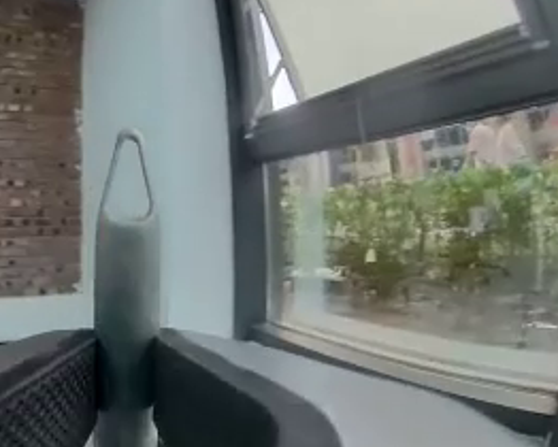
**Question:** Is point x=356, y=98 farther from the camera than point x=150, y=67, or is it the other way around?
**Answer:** Point x=150, y=67

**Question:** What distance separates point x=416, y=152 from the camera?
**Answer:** 853 mm

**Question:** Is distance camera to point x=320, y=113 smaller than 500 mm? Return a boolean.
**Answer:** False

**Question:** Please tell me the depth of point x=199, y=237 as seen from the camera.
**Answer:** 1020 mm

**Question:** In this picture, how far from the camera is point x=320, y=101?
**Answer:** 881 mm

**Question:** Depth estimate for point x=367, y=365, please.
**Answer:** 884 mm

